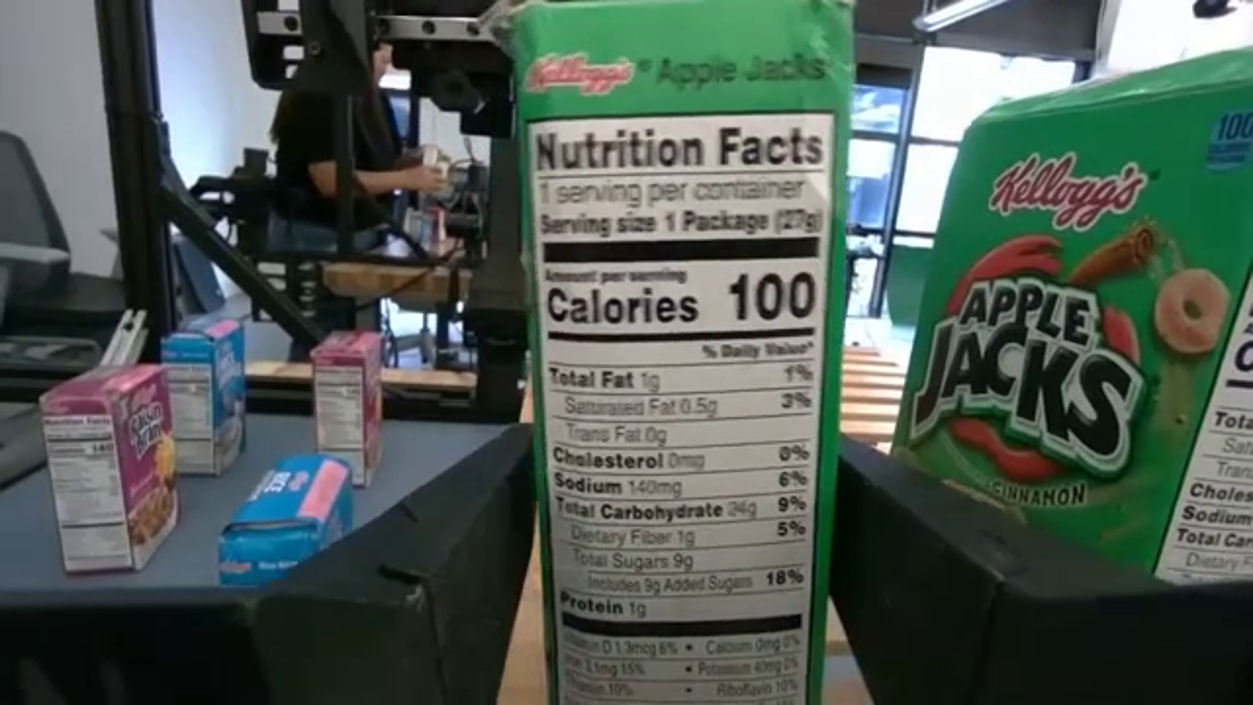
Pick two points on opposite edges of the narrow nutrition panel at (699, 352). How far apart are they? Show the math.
Physical span ≈ 3.7 cm
Edges: (533, 352), (835, 352)
Apparent span = 835 − 533 = 302 px
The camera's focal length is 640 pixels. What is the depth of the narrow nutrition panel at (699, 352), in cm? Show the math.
Distance from the camera = focal length × physical span ÷ apparent span = 640 × 3.7 ÷ 302 = 7.8 cm
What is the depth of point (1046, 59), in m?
3.933
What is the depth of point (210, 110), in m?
3.000
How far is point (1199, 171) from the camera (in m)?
0.087
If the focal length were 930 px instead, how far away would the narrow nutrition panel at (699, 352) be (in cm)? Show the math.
Distance from the camera = focal length × physical span ÷ apparent span = 930 × 3.7 ÷ 302 = 11.4 cm
